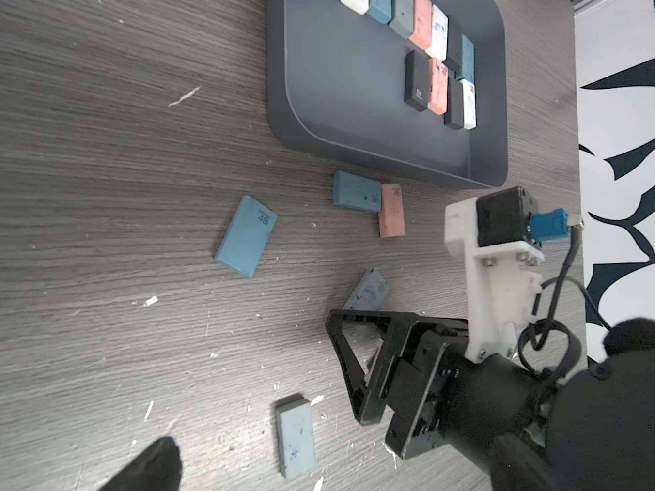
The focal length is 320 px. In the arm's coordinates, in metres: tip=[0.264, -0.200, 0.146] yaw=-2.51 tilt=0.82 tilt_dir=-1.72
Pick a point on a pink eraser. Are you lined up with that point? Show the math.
Pink eraser: at (393, 210)
Where the gripper would land if it went straight down: (201, 375)
Offset right in the image: about 0.158 m
Offset up in the image: about 0.119 m
Image right, in the arm's axes = (cos(yaw), sin(yaw)) = (cos(-2.51), sin(-2.51)) = (-0.807, -0.590)
Image up, in the arm's axes = (-sin(yaw), cos(yaw)) = (0.590, -0.807)
Move = offset right * image right + offset up * image up = 0.158 * (-0.807, -0.590) + 0.119 * (0.590, -0.807) = (-0.057, -0.189) m
Target = tip + move = (0.264, -0.200) + (-0.057, -0.189) = (0.207, -0.389) m
Length of the move = sqrt((-0.057)^2 + (-0.189)^2) = 0.197 m
Lined up (within 0.02 m)? 0.197 >= 0.02, so no
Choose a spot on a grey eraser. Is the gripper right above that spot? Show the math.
Grey eraser: at (293, 414)
Where the gripper would land if it went straight down: (201, 375)
Offset right in the image: about 0.061 m
Offset up in the image: about -0.031 m
Image right, in the arm's axes = (cos(yaw), sin(yaw)) = (cos(-2.51), sin(-2.51)) = (-0.807, -0.590)
Image up, in the arm's axes = (-sin(yaw), cos(yaw)) = (0.590, -0.807)
Move = offset right * image right + offset up * image up = 0.061 * (-0.807, -0.590) + (-0.031) * (0.590, -0.807) = (-0.068, -0.011) m
Target = tip + move = (0.264, -0.200) + (-0.068, -0.011) = (0.196, -0.211) m
Length of the move = sqrt((-0.068)^2 + (-0.011)^2) = 0.069 m
Lined up (within 0.02 m)? 0.069 >= 0.02, so no
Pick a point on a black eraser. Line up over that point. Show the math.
Black eraser: at (415, 61)
Where the gripper would land if it went straight down: (201, 375)
Offset right in the image: about 0.179 m
Offset up in the image: about 0.253 m
Image right, in the arm's axes = (cos(yaw), sin(yaw)) = (cos(-2.51), sin(-2.51)) = (-0.807, -0.590)
Image up, in the arm's axes = (-sin(yaw), cos(yaw)) = (0.590, -0.807)
Move = offset right * image right + offset up * image up = 0.179 * (-0.807, -0.590) + 0.253 * (0.590, -0.807) = (0.005, -0.310) m
Target = tip + move = (0.264, -0.200) + (0.005, -0.310) = (0.269, -0.510) m
Length of the move = sqrt(0.005^2 + (-0.310)^2) = 0.310 m
Already lined up (within 0.02 m)? 0.310 >= 0.02, so no
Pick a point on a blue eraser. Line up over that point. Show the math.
Blue eraser: at (254, 219)
Where the gripper would land if it went straight down: (201, 375)
Offset right in the image: about 0.028 m
Offset up in the image: about 0.094 m
Image right, in the arm's axes = (cos(yaw), sin(yaw)) = (cos(-2.51), sin(-2.51)) = (-0.807, -0.590)
Image up, in the arm's axes = (-sin(yaw), cos(yaw)) = (0.590, -0.807)
Move = offset right * image right + offset up * image up = 0.028 * (-0.807, -0.590) + 0.094 * (0.590, -0.807) = (0.033, -0.092) m
Target = tip + move = (0.264, -0.200) + (0.033, -0.092) = (0.297, -0.292) m
Length of the move = sqrt(0.033^2 + (-0.092)^2) = 0.098 m
Already lined up (within 0.02 m)? 0.098 >= 0.02, so no
